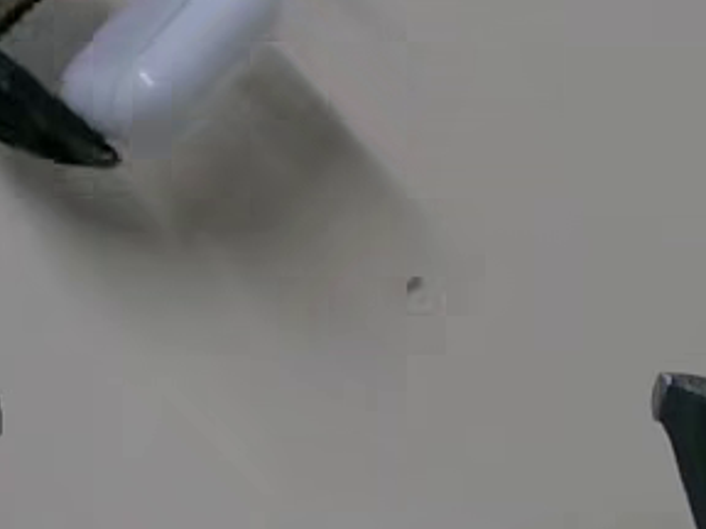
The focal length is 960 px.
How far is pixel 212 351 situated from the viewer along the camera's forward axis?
243 mm

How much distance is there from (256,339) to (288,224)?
36 mm

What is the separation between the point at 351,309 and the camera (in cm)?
24.5

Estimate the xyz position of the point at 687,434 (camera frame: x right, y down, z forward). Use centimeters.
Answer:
(3.4, 1.8, 10.2)

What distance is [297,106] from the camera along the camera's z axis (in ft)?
0.941

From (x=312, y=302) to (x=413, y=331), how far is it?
1.09 inches

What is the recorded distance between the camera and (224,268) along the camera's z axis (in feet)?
0.844

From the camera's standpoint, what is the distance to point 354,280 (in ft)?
0.819

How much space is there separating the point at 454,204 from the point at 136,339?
92 mm

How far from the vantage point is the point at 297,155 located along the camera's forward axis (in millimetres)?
276

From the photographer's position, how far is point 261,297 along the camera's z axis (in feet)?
0.821

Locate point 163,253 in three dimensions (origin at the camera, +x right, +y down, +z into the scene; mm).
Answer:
(-53, -3, 263)

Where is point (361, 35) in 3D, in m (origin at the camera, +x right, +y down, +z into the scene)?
(0.002, -0.070, 0.299)

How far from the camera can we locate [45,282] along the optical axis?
262 mm

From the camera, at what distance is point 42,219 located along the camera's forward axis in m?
0.275
